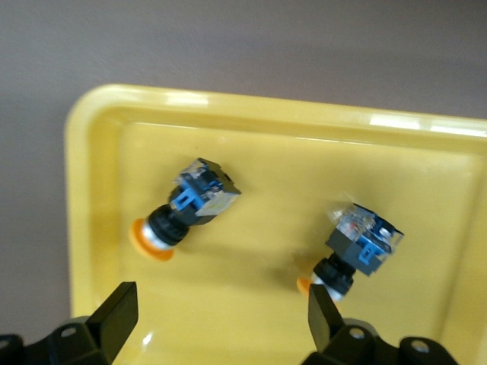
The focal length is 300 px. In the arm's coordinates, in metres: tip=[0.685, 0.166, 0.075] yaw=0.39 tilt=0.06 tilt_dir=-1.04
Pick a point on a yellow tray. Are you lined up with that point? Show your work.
Yellow tray: at (224, 303)
Spot straight below the gripper: (230, 241)
Offset right in the image: about -0.006 m
Offset up in the image: about -0.056 m
Image right, in the arm's axes = (cos(yaw), sin(yaw)) = (cos(0.39), sin(0.39)) = (0.925, 0.380)
Image up, in the arm's axes = (-sin(yaw), cos(yaw)) = (-0.380, 0.925)
Move = offset right * image right + offset up * image up = -0.006 * (0.925, 0.380) + (-0.056) * (-0.380, 0.925) = (0.016, -0.054) m
Target = tip + move = (0.685, 0.166) + (0.016, -0.054) = (0.701, 0.112) m
Length of the move = sqrt(0.016^2 + (-0.054)^2) = 0.056 m
Lined up (within 0.02 m)? 0.056 >= 0.02, so no
